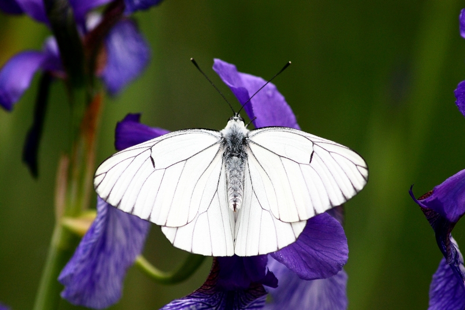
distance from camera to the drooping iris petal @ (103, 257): 20 cm
